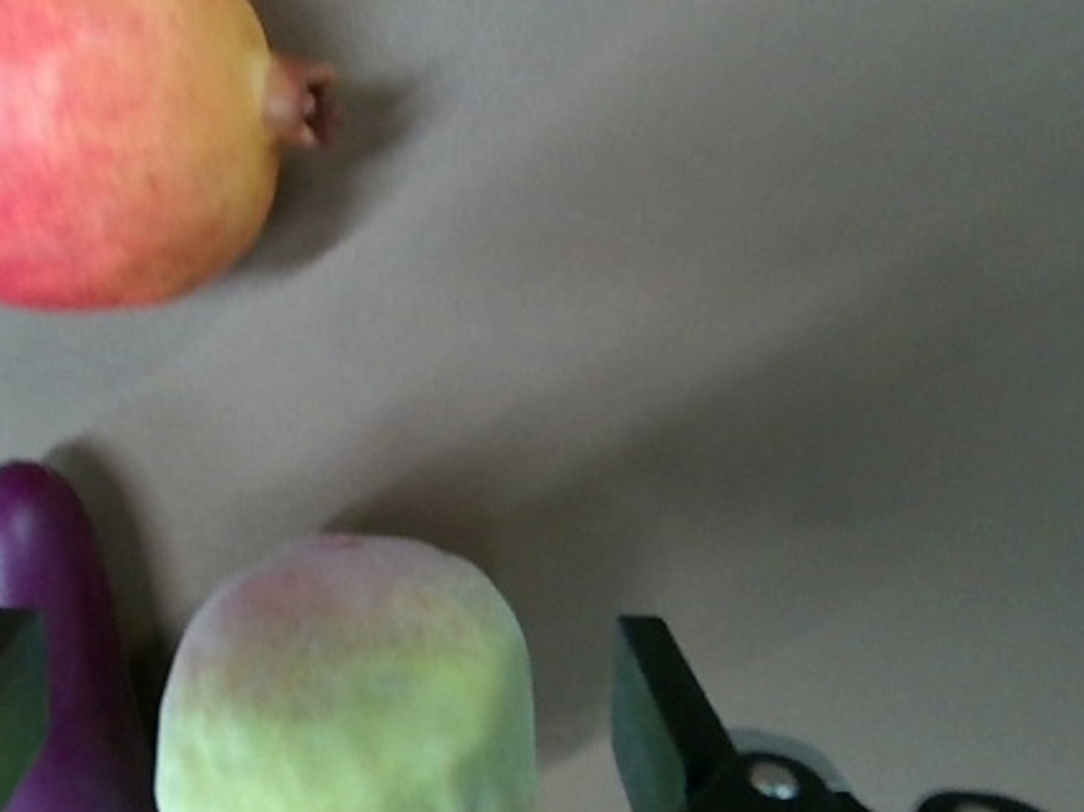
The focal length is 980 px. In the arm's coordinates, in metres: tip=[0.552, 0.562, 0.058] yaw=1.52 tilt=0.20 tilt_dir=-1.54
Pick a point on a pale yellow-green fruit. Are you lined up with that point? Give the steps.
Pale yellow-green fruit: pixel (348, 715)
Going straight down, the gripper lands at: (347, 614)
Error right in the picture ≈ 0.003 m
Error up in the picture ≈ -0.012 m
Picture right, in the arm's axes = (cos(yaw), sin(yaw)) = (cos(1.52), sin(1.52)) = (0.051, 0.999)
Picture up, in the arm's axes = (-sin(yaw), cos(yaw)) = (-0.999, 0.051)
Move = error right × picture right + error up × picture up = 0.003 × (0.051, 0.999) + (-0.012) × (-0.999, 0.051) = (0.012, 0.002) m
Target = tip + move = (0.552, 0.562) + (0.012, 0.002) = (0.564, 0.564) m
Length of the move = √(0.012² + 0.002²) = 0.012 m
Lined up (within 0.02 m)? 0.012 < 0.02, so yes
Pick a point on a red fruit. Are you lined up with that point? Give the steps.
Red fruit: pixel (69, 111)
Going straight down, the gripper lands at: (347, 614)
Error right in the picture ≈ -0.038 m
Error up in the picture ≈ 0.087 m
Picture right, in the arm's axes = (cos(yaw), sin(yaw)) = (cos(1.52), sin(1.52)) = (0.051, 0.999)
Picture up, in the arm's axes = (-sin(yaw), cos(yaw)) = (-0.999, 0.051)
Move = error right × picture right + error up × picture up = -0.038 × (0.051, 0.999) + 0.087 × (-0.999, 0.051) = (-0.089, -0.034) m
Target = tip + move = (0.552, 0.562) + (-0.089, -0.034) = (0.463, 0.528) m
Length of the move = √((-0.089)² + (-0.034)²) = 0.095 m
Lined up (within 0.02 m)? 0.095 ≥ 0.02, so no
